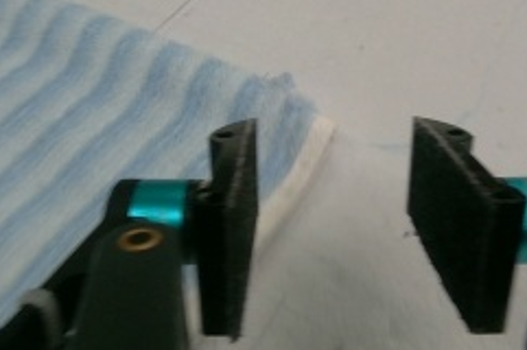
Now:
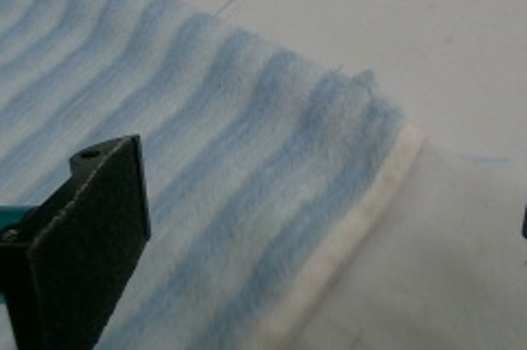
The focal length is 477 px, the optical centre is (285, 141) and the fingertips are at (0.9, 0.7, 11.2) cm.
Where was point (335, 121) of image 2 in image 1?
[257, 118]
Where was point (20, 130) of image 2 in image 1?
out of view
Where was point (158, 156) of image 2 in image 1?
[99, 157]
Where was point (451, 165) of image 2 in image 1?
[361, 152]
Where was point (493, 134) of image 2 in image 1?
[396, 125]
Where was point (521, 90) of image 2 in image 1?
[421, 87]
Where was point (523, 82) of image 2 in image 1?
[423, 79]
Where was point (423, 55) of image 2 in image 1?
[337, 59]
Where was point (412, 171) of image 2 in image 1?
[326, 157]
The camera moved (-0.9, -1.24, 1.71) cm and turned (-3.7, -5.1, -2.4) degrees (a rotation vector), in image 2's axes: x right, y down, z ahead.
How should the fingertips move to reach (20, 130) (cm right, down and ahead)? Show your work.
Same point in image 1: out of view, so can't triangulate
Depth by eye ≈ 17.1 cm
Right of the camera = (x - centre x) × depth / focal length = (20 - 285) × 17.1 / 477 = -9.5 cm
Down from the camera = (y - centre y) × depth / focal length = (130 - 141) × 17.1 / 477 = -0.4 cm
Offset = (right, down, depth) - fingertips = (-9.5, -0.4, 17.1) - (0.9, 0.7, 11.2) = (-10.4, -1.1, 5.9) cm
Would closing now pinch that exact spot? no
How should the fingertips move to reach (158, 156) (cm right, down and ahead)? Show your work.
Same point in image 1: (99, 157)
Lens distortion: small
Corrected for the turn = (99, 157) rotated by (3.7, 5.1, 2.4) degrees = (146, 119)
Disparity in y = 119 - 156 = -37 px
Pixels from centre = 119 - 141 = -22 px
Depth = (focal length × move down - pixels from centre × move ahead) / disparity = (477 × (-1.24) - (-22) × 1.71) / (-37) = (-591.48 - (-37.62)) / (-37) = -553.86 / (-37) = 15.0 cm
Right of the camera = (x - centre x) × depth / focal length = (158 - 285) × 15.0 / 477 = -4.0 cm
Down from the camera = (y - centre y) × depth / focal length = (156 - 141) × 15.0 / 477 = 0.5 cm
Offset = (right, down, depth) - fingertips = (-4.0, 0.5, 15.0) - (0.9, 0.7, 11.2) = (-4.9, -0.2, 3.8) cm
Would closing now pinch that exact spot? no
